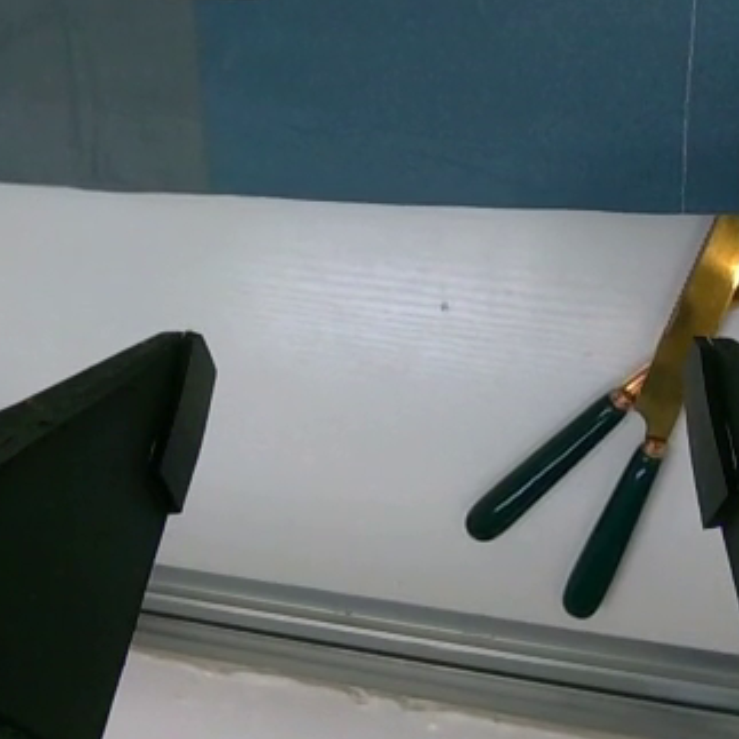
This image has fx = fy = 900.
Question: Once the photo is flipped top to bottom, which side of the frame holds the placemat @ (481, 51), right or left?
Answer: right

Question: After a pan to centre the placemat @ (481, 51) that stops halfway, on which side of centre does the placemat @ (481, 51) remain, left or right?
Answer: right

